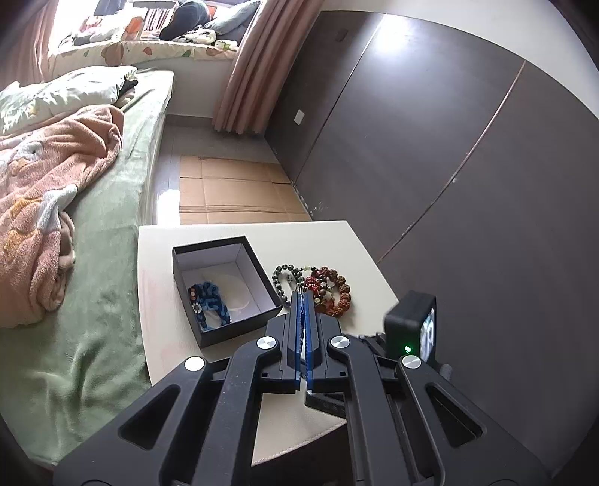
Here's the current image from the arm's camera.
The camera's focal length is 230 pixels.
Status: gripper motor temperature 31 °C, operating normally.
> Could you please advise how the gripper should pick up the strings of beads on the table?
Grip gently and lift slowly, without pulling.
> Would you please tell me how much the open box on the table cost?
I'm sorry, but I can't tell the box's price from the photo.
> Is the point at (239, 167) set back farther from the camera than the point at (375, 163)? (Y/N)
Y
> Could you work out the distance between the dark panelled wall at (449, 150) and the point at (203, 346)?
83.7 centimeters
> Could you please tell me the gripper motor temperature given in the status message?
The gripper motor temperature is 31 °C.
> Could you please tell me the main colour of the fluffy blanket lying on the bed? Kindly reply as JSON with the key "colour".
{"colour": "pink"}
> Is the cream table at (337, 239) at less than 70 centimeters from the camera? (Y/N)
Y
